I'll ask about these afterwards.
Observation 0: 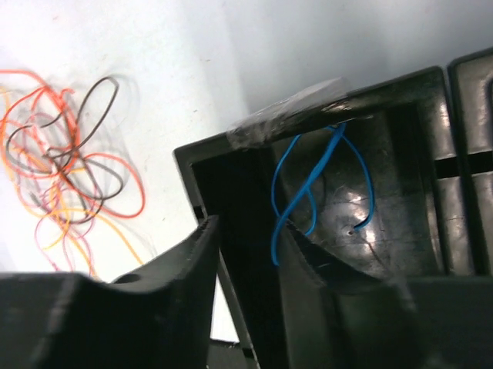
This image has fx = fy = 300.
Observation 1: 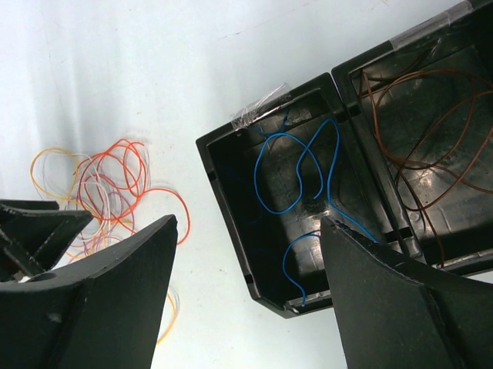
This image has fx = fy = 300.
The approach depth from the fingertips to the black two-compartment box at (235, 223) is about 5 centimetres.
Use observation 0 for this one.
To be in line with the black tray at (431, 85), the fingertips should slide 6 centimetres right.
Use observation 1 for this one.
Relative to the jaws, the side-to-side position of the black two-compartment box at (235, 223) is 1 centimetre left.
